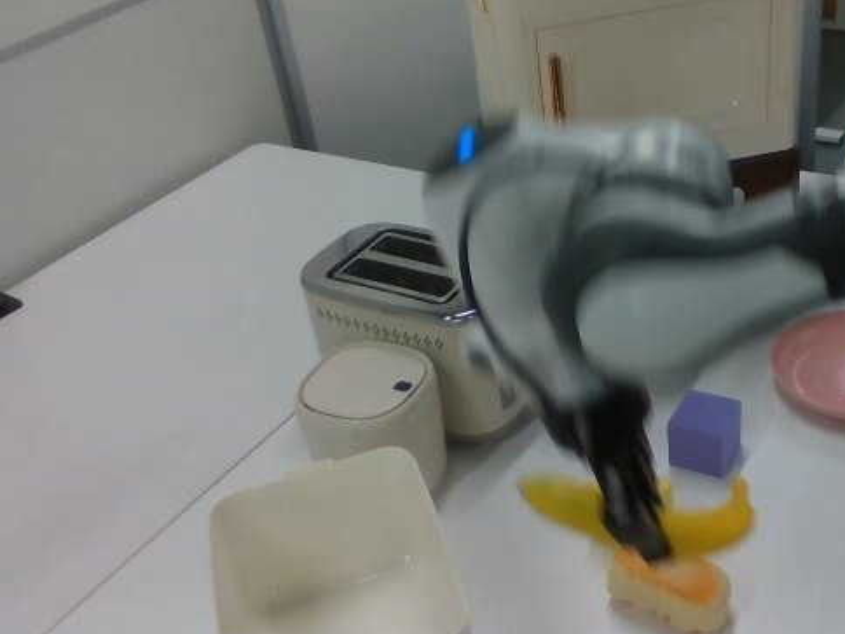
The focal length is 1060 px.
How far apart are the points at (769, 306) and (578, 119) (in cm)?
16.6
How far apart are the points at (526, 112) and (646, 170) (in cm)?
8.7
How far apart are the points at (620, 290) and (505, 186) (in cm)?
11.5
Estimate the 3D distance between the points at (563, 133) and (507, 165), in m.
0.037
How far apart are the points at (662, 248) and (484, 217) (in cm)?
12.8
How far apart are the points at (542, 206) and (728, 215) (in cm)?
12.6
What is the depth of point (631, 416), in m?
0.696
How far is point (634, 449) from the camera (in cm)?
72.9
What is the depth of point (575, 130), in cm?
60.2
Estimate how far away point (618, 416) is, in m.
0.690
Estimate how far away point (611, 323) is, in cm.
52.0
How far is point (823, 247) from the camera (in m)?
0.506
